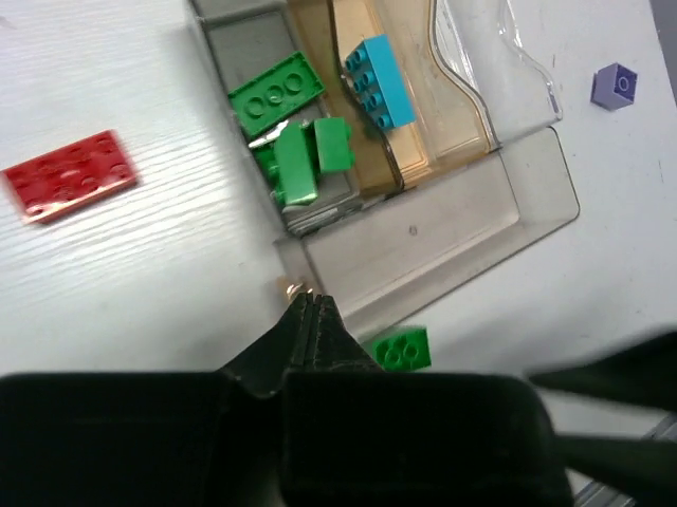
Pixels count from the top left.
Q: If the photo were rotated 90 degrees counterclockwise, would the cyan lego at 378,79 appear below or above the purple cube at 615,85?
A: Below
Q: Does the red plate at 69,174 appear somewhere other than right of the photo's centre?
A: Yes
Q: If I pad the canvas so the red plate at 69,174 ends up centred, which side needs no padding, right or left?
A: Right
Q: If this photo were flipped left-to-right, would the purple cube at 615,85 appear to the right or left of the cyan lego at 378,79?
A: Left
